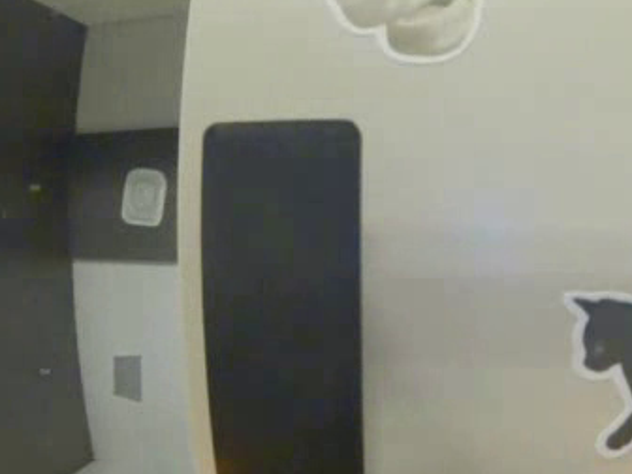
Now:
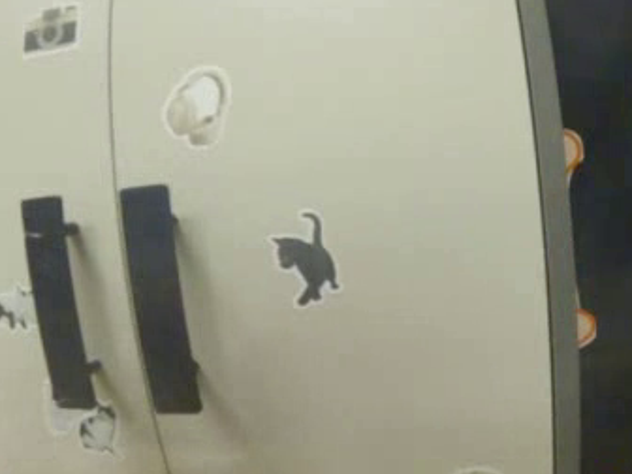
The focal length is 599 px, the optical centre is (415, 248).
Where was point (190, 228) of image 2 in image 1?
[370, 253]
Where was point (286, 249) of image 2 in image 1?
[600, 322]
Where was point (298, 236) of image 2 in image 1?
[630, 294]
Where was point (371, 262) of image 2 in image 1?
out of view
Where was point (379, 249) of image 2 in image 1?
out of view
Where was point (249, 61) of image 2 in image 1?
out of view
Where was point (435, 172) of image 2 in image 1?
out of view
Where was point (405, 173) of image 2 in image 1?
out of view
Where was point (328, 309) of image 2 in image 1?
out of view
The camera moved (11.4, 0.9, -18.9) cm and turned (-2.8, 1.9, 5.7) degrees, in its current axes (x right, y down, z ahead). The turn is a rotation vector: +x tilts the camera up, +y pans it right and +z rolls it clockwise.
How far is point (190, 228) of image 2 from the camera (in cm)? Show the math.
Same point in image 1: (370, 253)
Lens distortion: too large to triangulate
Depth ≈ 33.0 cm
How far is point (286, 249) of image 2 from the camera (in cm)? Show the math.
Same point in image 1: (600, 322)
Lens distortion: too large to triangulate
Depth ≈ 33.3 cm
